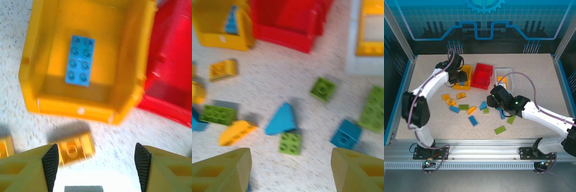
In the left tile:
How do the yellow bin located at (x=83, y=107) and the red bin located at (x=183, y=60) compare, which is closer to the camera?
the yellow bin
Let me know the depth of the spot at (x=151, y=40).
~19.6 cm
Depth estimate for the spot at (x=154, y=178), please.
~6.5 cm
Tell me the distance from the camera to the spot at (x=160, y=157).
~7.2 cm
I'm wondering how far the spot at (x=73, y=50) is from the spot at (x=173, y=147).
~22.0 cm
